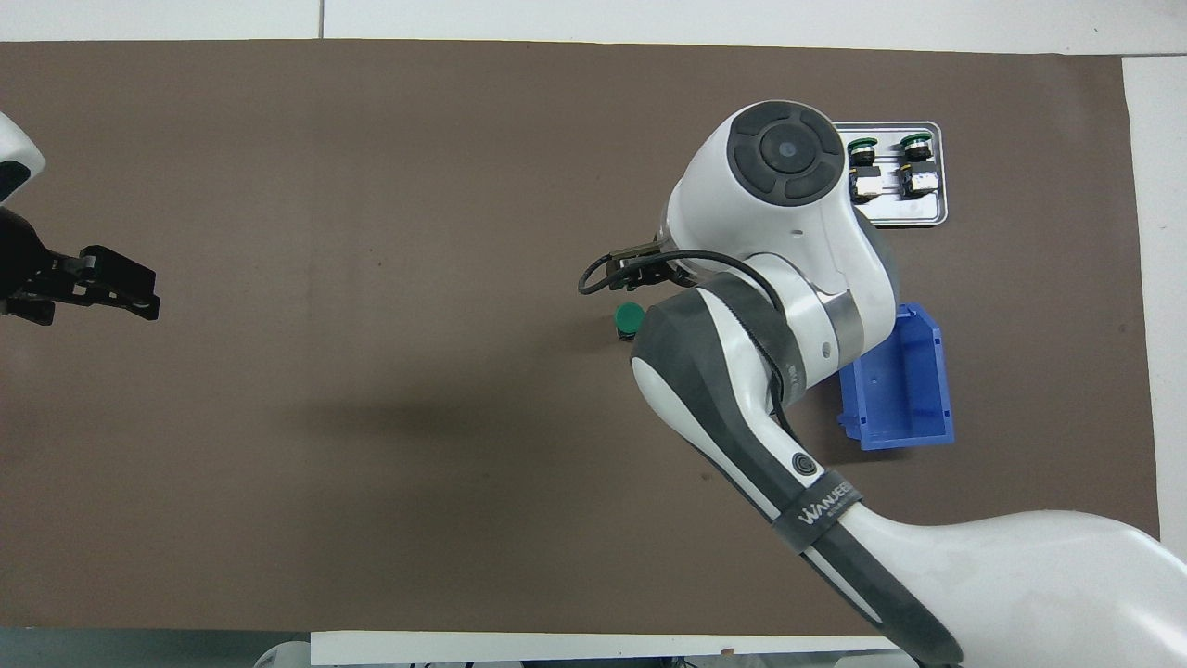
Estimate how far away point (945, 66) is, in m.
0.89
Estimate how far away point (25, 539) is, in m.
0.82
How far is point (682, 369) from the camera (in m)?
0.38
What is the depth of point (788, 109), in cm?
37.6
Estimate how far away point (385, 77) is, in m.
0.88
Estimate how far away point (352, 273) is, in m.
0.85
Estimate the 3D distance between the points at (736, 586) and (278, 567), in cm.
58.9
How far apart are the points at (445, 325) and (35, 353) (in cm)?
54.5
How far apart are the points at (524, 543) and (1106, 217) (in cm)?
91.1
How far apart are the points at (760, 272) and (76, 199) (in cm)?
94.6
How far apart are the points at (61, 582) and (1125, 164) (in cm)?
152.6
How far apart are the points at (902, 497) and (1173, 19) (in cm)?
77.3
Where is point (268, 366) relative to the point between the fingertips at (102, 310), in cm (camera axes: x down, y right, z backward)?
6.3, 0.1, -28.3
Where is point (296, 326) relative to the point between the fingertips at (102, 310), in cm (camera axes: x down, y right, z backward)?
1.0, 3.6, -28.7
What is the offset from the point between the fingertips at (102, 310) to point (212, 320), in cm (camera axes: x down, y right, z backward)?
0.3, -7.7, -29.0
